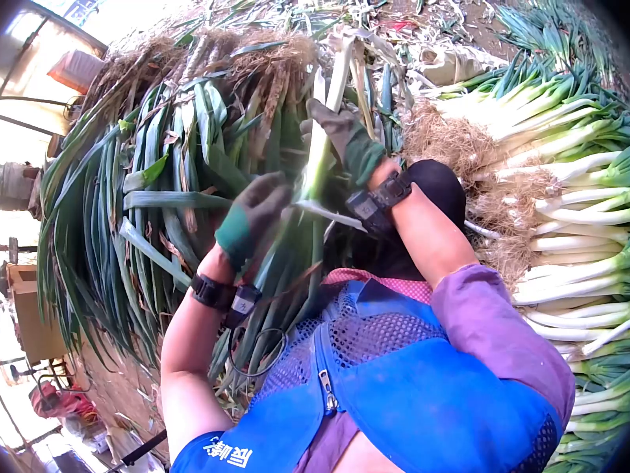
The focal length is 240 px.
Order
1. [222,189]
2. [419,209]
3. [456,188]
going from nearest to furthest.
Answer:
[419,209] < [456,188] < [222,189]

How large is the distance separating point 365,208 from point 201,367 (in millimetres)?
341

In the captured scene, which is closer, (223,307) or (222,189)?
(223,307)

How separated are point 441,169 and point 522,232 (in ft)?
0.74

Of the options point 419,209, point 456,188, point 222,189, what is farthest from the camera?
point 222,189

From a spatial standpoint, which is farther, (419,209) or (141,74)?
(141,74)

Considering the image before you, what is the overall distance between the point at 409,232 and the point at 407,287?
0.478 feet

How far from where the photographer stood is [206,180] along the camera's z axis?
0.42m

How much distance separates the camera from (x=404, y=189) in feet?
1.03

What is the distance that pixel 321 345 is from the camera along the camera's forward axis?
24.1 cm

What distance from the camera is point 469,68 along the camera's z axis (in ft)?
2.23

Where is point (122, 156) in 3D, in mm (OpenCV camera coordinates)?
(-437, -187, 399)

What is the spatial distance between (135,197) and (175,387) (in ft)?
1.13

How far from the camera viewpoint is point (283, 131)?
2.033ft

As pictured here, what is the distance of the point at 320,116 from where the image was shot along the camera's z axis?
1.044 feet

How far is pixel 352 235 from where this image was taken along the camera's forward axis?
2.587 feet

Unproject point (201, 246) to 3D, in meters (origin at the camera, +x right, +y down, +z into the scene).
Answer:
(-0.208, 0.017, 0.408)

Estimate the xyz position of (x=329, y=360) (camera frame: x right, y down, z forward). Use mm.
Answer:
(15, 125, 222)

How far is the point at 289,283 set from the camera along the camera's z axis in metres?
0.38

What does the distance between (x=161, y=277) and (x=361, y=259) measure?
652 mm

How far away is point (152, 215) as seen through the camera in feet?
1.24

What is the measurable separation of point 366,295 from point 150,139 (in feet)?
1.64
